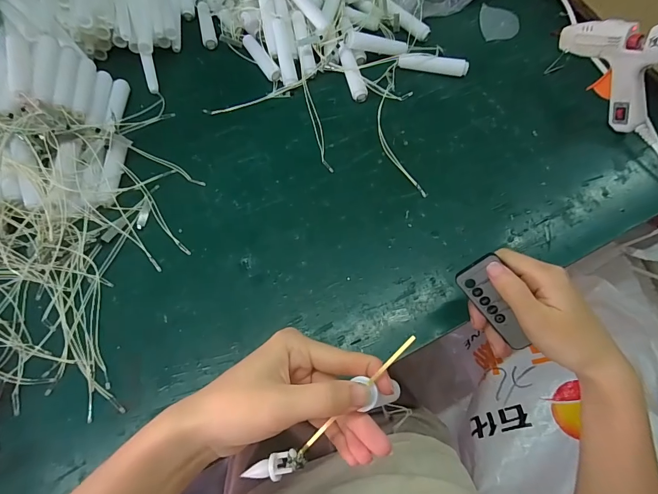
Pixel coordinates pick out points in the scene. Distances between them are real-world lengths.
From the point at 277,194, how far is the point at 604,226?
35.5 cm

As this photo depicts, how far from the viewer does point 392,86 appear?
48.0cm

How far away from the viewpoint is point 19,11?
0.451 meters

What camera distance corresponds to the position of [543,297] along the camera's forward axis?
0.270m

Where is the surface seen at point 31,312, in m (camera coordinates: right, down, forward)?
(-0.286, 0.063, 0.348)

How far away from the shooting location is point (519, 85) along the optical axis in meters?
0.483

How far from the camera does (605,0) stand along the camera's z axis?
1.926 ft

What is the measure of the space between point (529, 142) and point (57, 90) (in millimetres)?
548

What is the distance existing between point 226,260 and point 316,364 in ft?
0.603

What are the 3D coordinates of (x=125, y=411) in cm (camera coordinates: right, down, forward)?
(-17.7, 14.3, 31.6)

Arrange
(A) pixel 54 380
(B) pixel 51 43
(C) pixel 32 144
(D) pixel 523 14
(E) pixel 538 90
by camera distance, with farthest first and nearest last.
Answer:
(D) pixel 523 14 > (E) pixel 538 90 > (B) pixel 51 43 > (C) pixel 32 144 > (A) pixel 54 380

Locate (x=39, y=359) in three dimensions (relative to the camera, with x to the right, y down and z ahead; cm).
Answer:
(-26.7, 10.3, 33.5)

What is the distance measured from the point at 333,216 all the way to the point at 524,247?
203 mm

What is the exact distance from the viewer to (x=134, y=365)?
33.1 cm

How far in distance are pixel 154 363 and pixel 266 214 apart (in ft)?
0.592

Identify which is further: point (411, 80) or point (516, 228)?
point (411, 80)

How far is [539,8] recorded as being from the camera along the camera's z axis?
55.7 centimetres

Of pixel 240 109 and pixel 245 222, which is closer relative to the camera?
pixel 245 222

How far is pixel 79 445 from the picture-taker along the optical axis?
30.7 centimetres

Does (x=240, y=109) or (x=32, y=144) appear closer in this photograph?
(x=32, y=144)

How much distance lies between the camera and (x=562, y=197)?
0.407 metres

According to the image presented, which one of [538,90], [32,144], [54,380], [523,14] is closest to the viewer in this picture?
[54,380]

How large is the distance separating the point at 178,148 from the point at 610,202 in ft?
1.647
